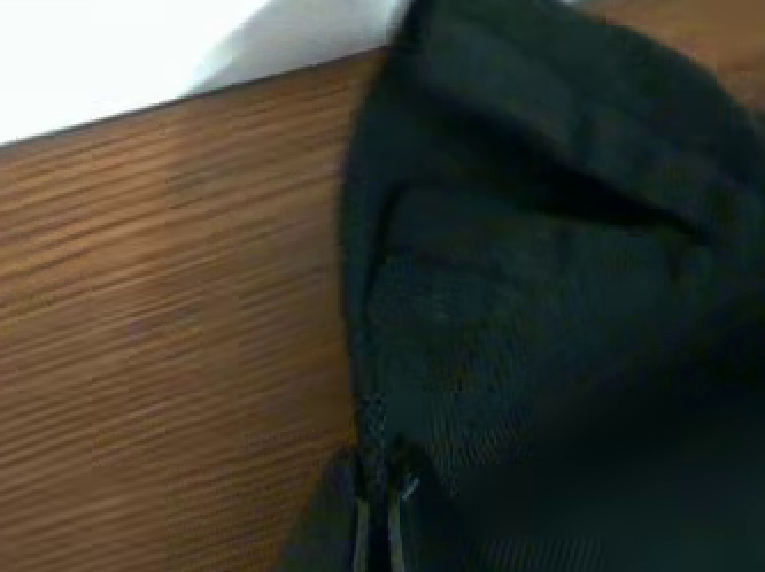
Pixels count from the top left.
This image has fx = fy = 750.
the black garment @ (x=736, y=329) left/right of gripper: right
